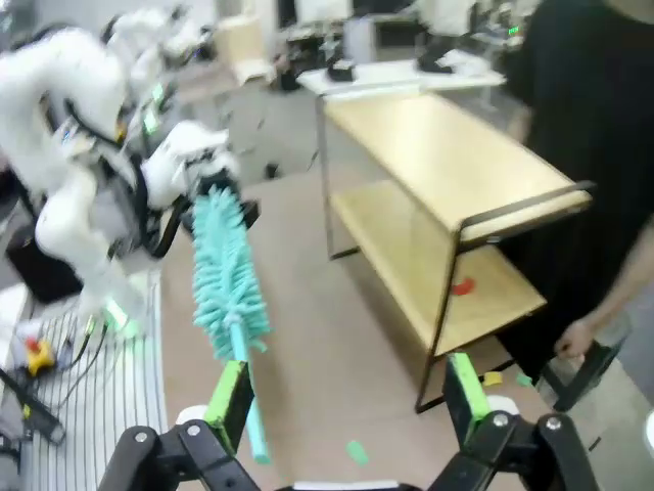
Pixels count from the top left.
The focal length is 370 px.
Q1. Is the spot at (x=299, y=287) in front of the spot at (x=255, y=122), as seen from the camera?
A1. yep

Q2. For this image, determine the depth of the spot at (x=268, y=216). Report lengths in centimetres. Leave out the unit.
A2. 95.7

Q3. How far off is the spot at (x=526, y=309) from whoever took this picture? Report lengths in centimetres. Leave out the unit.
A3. 46.4

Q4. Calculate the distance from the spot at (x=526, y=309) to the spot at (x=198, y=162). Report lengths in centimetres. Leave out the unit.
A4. 57.3

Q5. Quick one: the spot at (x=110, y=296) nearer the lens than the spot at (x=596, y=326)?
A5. nope

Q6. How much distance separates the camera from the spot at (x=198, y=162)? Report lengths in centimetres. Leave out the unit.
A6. 60.2

